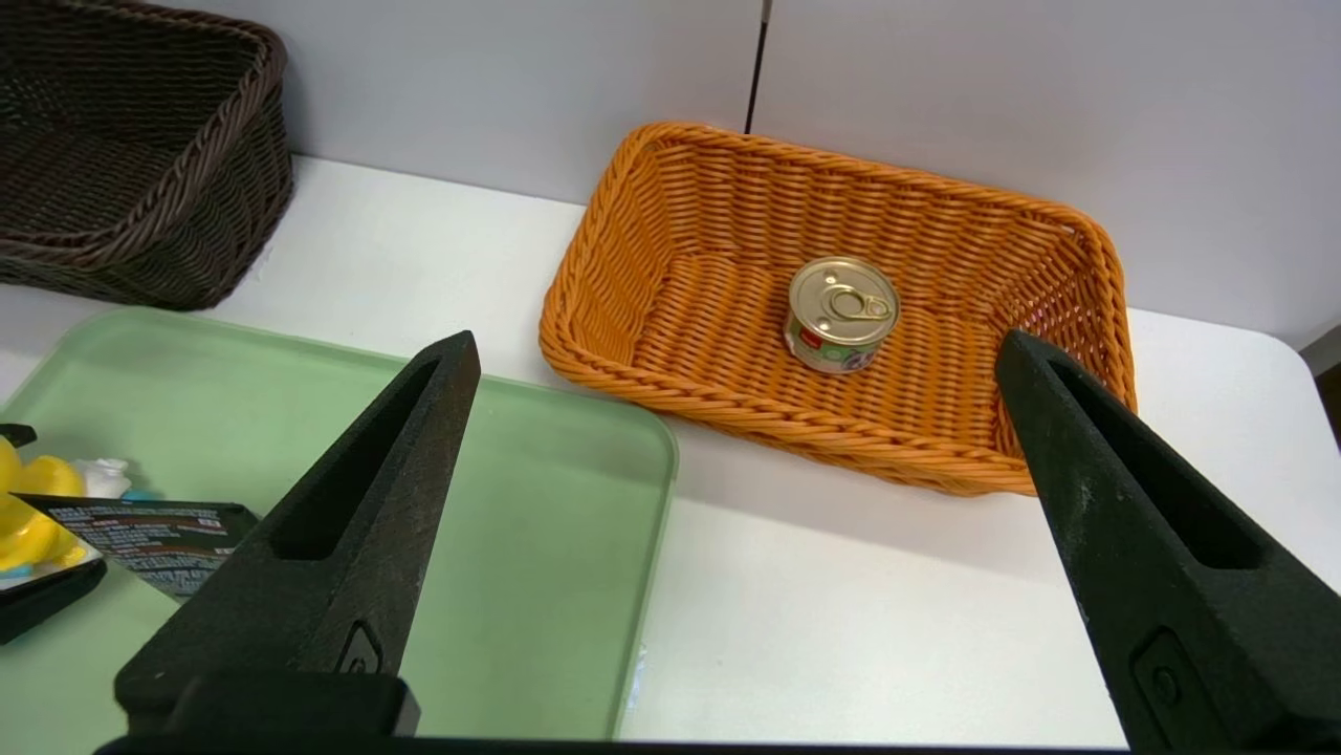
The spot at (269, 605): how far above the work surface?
Its height is 11.4 inches.

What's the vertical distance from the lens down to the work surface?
The camera is at 14.1 inches.

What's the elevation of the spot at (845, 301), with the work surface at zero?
It's 1.8 inches up.

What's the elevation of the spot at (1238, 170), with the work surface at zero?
Its height is 4.7 inches.

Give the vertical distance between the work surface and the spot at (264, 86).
Its height is 4.0 inches.

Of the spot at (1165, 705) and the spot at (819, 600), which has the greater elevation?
It's the spot at (1165, 705).

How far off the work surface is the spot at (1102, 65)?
Its height is 6.5 inches.

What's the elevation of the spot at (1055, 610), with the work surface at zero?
It's 0.0 inches up.

